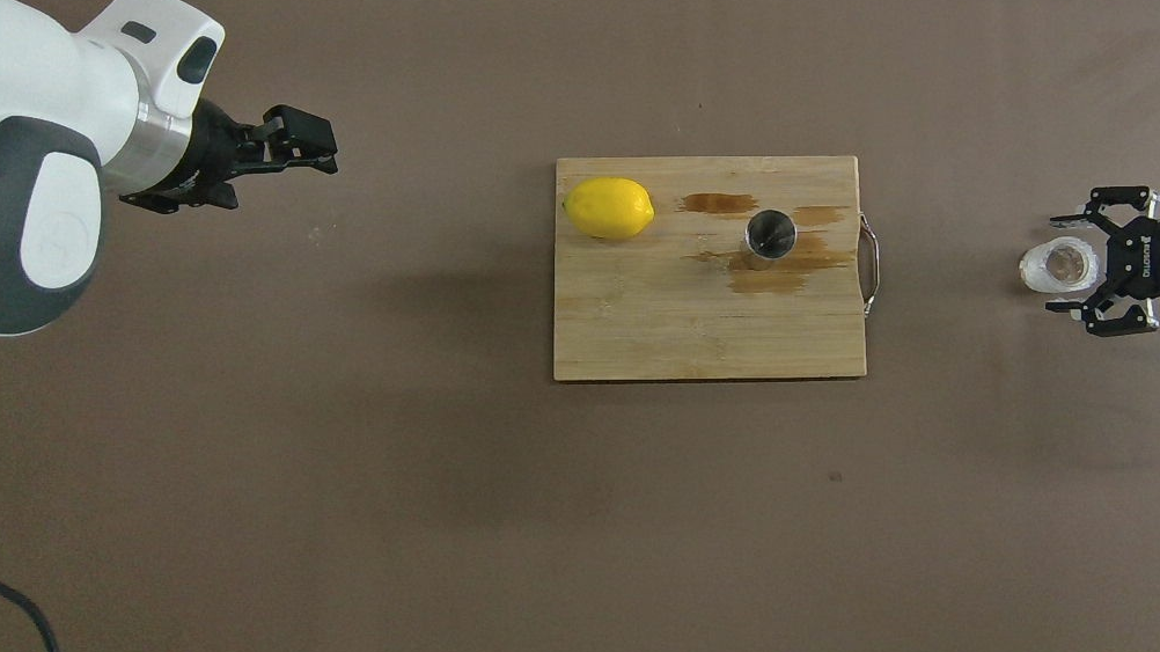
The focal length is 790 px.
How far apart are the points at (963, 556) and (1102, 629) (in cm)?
15.8
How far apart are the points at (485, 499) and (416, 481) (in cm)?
7.7
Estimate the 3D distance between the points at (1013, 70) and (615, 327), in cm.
54.6
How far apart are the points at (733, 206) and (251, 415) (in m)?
0.563
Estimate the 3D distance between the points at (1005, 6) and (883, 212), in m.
0.288
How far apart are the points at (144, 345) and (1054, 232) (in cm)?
100.3
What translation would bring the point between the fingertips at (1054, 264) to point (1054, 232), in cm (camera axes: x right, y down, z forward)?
1.5, -3.6, 3.4
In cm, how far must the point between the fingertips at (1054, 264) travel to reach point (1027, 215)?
6.6
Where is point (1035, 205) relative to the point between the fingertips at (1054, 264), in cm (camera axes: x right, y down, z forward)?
-0.4, -6.6, 3.7
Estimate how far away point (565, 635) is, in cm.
82.3
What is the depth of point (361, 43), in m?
0.906
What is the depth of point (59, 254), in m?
0.416
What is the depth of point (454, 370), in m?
0.859
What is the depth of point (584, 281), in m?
0.857
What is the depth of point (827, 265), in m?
0.863
